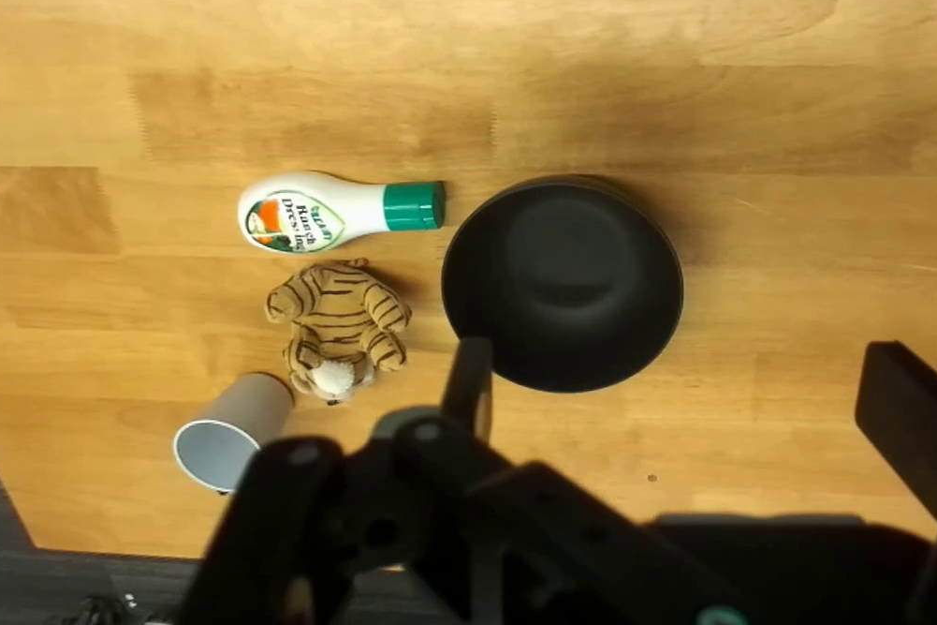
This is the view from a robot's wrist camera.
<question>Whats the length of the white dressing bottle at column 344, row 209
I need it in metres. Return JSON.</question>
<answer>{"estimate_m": 0.150}</answer>
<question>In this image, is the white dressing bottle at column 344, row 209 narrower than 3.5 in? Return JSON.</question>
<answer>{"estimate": true}</answer>
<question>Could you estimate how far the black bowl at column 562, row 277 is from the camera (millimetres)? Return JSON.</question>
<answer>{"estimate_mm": 541}</answer>
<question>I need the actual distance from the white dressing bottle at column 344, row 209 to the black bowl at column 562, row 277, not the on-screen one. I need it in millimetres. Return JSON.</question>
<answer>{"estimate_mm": 171}</answer>
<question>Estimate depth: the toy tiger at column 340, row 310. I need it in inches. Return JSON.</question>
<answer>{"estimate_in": 20.6}</answer>
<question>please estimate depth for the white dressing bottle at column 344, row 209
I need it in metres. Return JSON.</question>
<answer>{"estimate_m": 0.496}</answer>
